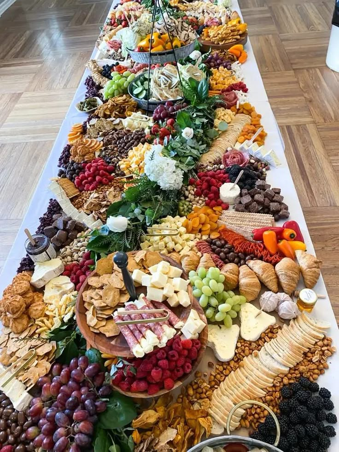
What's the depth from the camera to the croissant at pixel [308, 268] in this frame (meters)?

1.286 m from the camera.

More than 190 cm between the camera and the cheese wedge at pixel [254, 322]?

nope

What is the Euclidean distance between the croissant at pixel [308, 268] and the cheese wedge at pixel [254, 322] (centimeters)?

20.0 cm

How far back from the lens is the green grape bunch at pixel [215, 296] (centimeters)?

It's about 126.3 cm away.

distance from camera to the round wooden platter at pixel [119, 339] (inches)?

Maybe 40.9 in.

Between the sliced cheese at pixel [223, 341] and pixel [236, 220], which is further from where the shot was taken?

Pixel [236, 220].

